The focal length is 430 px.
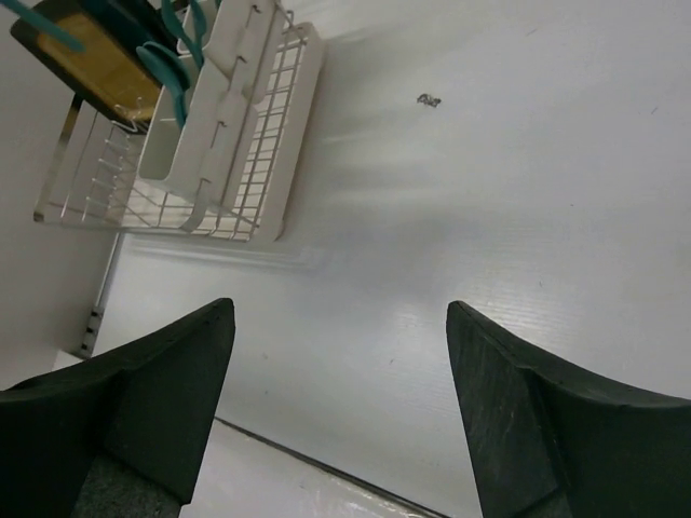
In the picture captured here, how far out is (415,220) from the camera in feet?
1.395

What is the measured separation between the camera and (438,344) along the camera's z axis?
379 millimetres

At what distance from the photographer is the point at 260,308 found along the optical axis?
0.512 metres

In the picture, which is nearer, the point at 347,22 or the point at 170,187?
the point at 170,187

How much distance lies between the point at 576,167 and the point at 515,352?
0.313 metres

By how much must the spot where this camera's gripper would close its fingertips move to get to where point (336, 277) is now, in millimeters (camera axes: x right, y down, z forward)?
(-15, 5, 311)

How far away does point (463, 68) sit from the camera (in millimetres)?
439

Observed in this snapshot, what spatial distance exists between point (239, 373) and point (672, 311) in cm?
42.9

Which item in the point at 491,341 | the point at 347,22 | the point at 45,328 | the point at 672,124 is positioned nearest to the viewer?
the point at 491,341

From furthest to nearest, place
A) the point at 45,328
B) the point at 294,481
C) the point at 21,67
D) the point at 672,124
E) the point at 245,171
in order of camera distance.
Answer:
1. the point at 45,328
2. the point at 21,67
3. the point at 245,171
4. the point at 294,481
5. the point at 672,124

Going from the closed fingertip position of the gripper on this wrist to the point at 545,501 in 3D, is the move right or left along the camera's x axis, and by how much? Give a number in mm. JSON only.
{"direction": "right", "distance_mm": 40}

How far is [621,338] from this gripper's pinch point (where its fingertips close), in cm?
25.6

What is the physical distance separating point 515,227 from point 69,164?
0.725 metres

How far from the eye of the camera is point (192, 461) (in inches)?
4.46

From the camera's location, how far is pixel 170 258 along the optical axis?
64.3 cm

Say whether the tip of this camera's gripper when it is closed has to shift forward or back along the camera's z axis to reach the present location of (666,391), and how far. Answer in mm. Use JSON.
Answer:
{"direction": "forward", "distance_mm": 134}

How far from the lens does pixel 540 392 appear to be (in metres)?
0.074

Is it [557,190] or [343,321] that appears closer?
[557,190]

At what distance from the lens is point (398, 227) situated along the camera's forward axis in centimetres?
43.3

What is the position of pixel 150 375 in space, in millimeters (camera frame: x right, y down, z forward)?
(-44, 25, 90)

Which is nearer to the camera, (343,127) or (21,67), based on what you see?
(343,127)

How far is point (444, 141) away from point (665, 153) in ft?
0.615

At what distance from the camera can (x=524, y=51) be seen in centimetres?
40.6

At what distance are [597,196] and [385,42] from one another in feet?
1.032

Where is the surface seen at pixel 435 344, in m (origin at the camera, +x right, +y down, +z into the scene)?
(0.072, 0.080, 0.381)

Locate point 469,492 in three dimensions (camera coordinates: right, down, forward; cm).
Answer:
(9.1, 18.8, 33.4)

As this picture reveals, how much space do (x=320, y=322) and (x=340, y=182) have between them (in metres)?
0.161
